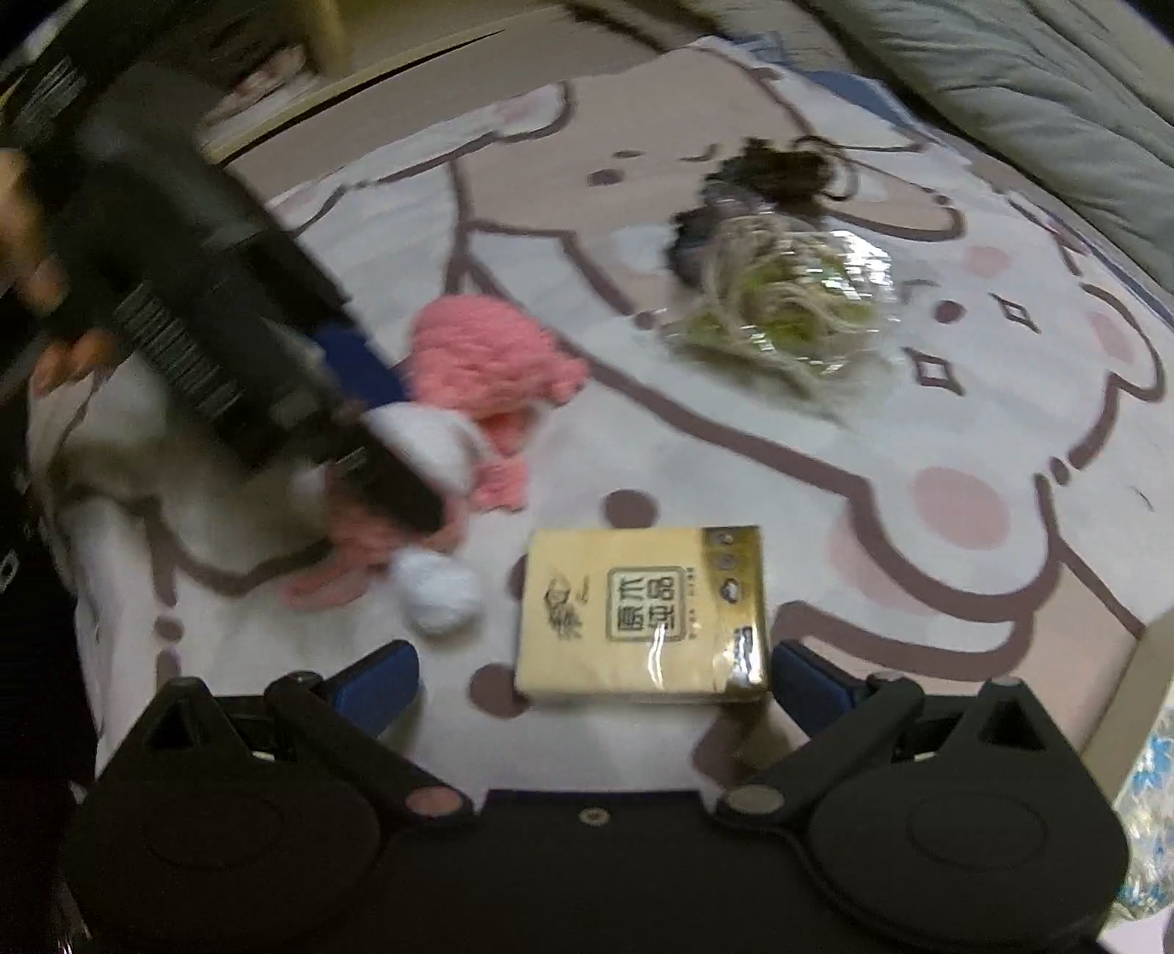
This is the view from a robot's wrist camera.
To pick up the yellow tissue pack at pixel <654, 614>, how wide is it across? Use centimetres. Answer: Maybe 7.3cm.
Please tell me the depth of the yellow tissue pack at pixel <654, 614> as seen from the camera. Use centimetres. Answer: The camera is 15.8cm from the yellow tissue pack at pixel <654, 614>.
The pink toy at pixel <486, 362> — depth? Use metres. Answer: 0.189m.
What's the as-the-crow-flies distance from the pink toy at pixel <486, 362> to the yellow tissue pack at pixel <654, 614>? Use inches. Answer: About 4.1in, straight-line.
